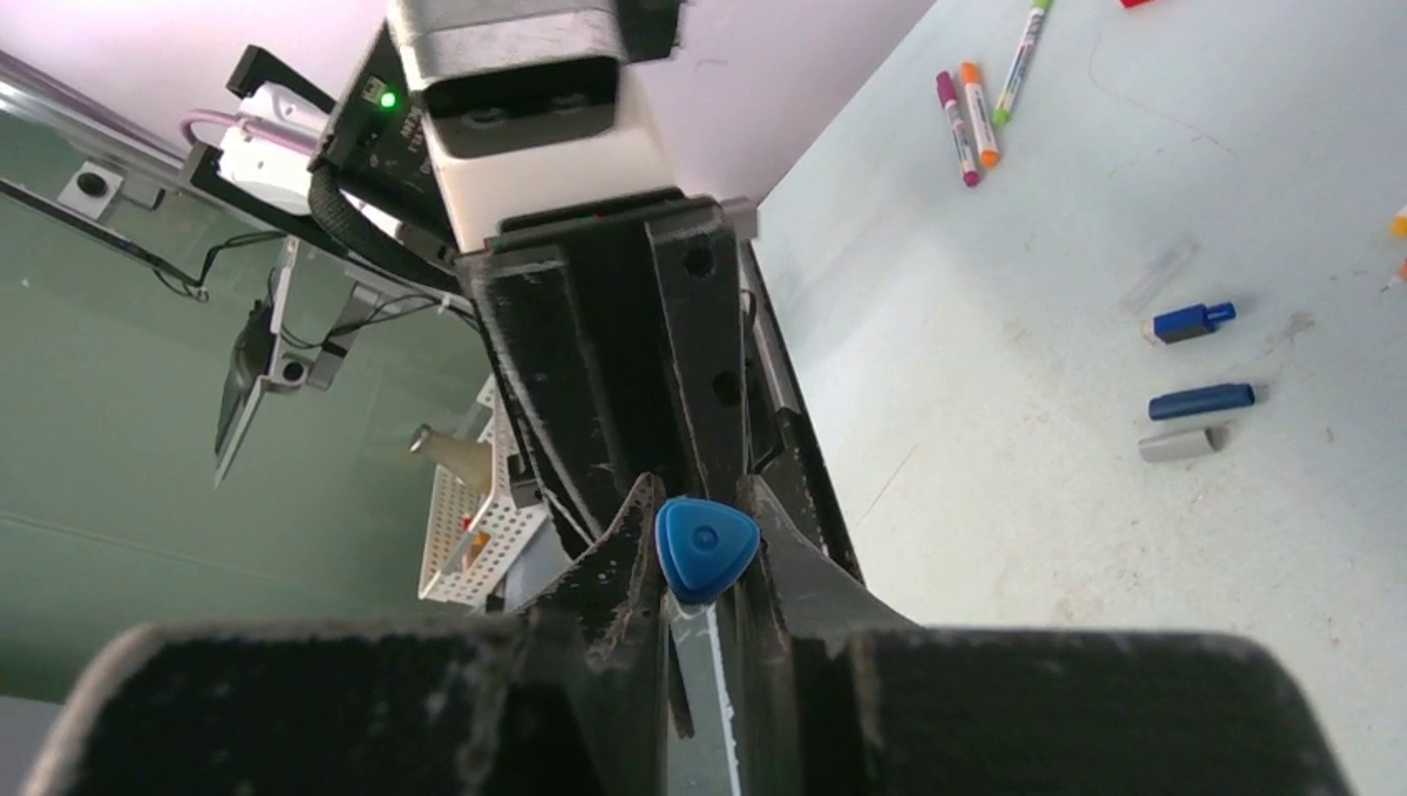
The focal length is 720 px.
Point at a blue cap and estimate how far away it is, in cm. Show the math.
Pixel: (705, 531)
Opposite edges: (657, 551), (755, 551)
Apparent span = 755 − 657 = 98 px
Actual span ≈ 1.4 cm
Depth = focal length × actual span / apparent span = 720 × 1.4 / 98 = 10.3 cm
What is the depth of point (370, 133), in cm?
21.4
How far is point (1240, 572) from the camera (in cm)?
30.1
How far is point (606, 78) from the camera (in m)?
0.157
